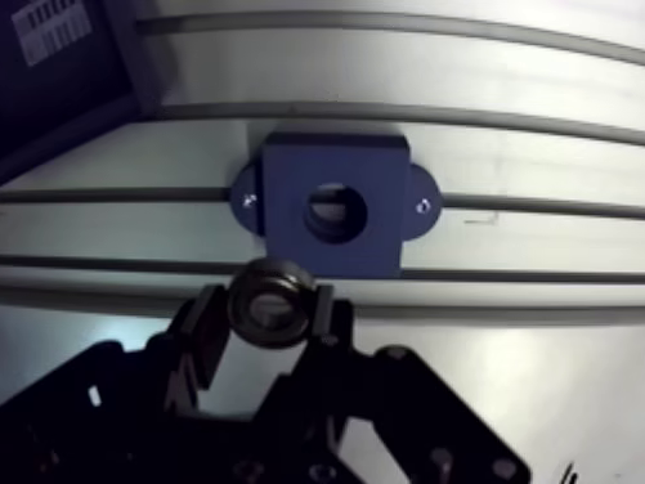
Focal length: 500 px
Depth of the spot at pixel 57,233 from the viewer? I need it in inches. Answer: Looking through the camera, the spot at pixel 57,233 is about 11.9 inches away.
How far apart, point to point, are the spot at pixel 309,242 and the spot at pixel 339,160? I need it in inches. Answer: The spot at pixel 309,242 and the spot at pixel 339,160 are 1.9 inches apart.
From this vantage point, how far off is the spot at pixel 309,242? I need it in inches. Answer: From the lens, the spot at pixel 309,242 is about 10.5 inches away.
How distant is the spot at pixel 57,233 from the spot at pixel 310,95? I need it in inches. Answer: Straight-line distance, the spot at pixel 310,95 to the spot at pixel 57,233: 7.7 inches.
What's the camera's distance to the spot at pixel 310,95? I need it in inches. Answer: The range from the camera to the spot at pixel 310,95 is 10.1 inches.
